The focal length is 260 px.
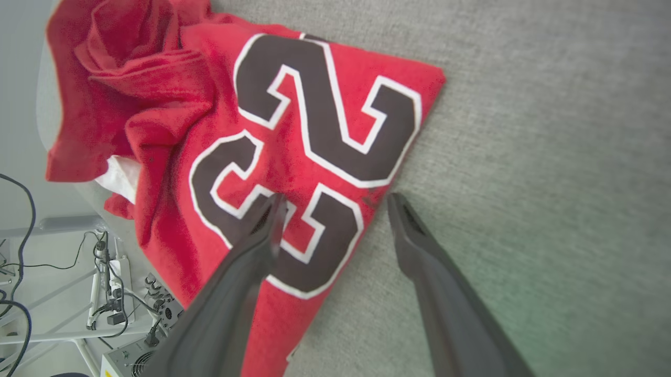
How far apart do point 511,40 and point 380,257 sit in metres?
0.098

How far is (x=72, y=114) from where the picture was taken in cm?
12.1

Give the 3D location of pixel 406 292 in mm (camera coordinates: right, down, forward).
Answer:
(32, 47, 111)

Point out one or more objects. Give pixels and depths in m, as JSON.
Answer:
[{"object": "numerals", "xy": [320, 120], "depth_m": 0.104}]

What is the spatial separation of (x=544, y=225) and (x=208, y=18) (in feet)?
0.634

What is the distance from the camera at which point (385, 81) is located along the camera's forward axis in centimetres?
9.7

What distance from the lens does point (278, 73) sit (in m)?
0.108

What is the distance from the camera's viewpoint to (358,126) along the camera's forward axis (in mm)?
99

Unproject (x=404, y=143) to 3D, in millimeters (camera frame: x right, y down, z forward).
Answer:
(27, -16, 98)

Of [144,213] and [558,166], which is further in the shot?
[144,213]

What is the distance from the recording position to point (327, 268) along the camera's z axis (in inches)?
4.16

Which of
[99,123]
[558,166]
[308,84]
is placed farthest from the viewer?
[99,123]

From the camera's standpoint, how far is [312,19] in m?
0.127

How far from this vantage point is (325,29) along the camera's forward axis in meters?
0.123

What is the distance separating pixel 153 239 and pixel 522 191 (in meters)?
0.167

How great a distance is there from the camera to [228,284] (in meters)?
0.068

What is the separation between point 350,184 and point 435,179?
0.114 ft

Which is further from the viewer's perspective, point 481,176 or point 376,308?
point 376,308
